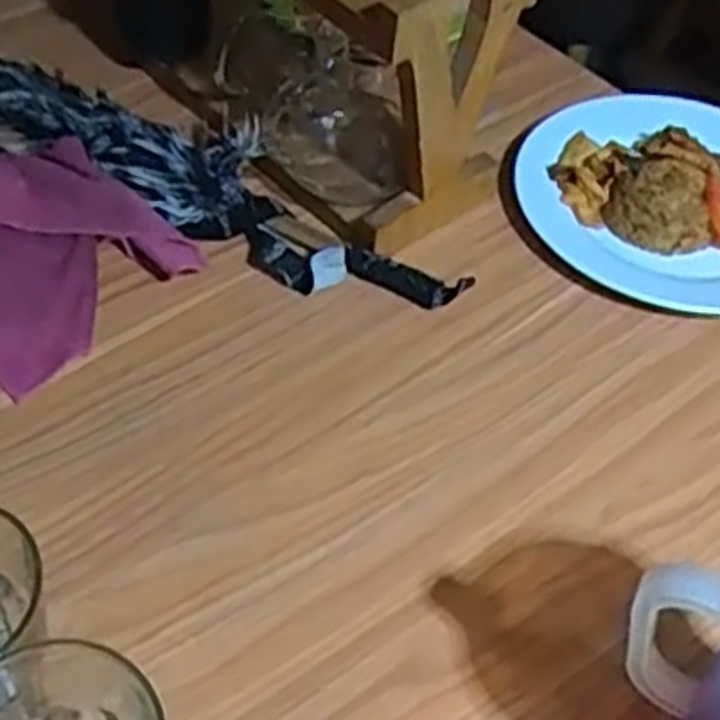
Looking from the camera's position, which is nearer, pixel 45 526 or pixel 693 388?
pixel 45 526

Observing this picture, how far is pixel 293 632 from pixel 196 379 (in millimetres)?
192

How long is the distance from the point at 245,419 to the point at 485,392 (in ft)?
0.537

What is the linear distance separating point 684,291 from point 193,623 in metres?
0.441

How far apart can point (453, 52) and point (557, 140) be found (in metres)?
0.202

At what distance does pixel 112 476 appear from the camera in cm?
63.5

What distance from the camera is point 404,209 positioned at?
0.769m

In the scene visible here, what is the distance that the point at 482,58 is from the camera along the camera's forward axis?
0.698 meters

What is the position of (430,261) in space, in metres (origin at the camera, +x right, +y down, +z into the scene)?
(0.054, -0.076, 0.794)

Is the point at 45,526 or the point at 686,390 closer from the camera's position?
the point at 45,526

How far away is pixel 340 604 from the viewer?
59.7 centimetres

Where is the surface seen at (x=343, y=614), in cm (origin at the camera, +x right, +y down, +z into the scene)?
(-0.9, 14.4, 59.3)

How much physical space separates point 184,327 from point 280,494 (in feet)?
0.501

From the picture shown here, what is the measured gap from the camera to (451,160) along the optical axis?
2.501ft

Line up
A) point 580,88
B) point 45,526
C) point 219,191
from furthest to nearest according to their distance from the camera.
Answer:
point 580,88
point 219,191
point 45,526

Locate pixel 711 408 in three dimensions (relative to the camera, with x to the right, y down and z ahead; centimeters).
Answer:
(23.9, 3.3, 71.6)

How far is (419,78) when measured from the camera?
663 mm

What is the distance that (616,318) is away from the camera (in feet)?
2.517

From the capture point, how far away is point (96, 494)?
62.7cm

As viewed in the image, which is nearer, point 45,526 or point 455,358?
point 45,526

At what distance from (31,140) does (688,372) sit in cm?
53.2

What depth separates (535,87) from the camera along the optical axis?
94.1 cm

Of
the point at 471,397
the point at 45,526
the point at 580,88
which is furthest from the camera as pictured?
the point at 580,88
